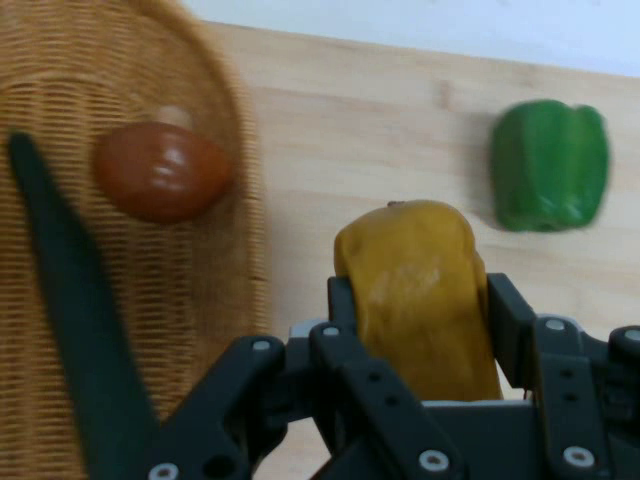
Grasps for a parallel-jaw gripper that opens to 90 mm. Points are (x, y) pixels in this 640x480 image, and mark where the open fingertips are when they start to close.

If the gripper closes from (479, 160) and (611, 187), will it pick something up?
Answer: Yes

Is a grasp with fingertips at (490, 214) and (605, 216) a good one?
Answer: Yes

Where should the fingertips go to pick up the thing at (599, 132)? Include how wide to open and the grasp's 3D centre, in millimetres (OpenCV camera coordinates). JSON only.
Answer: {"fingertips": [[479, 162], [612, 182]], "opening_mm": 89, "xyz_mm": [147, -43, 395]}

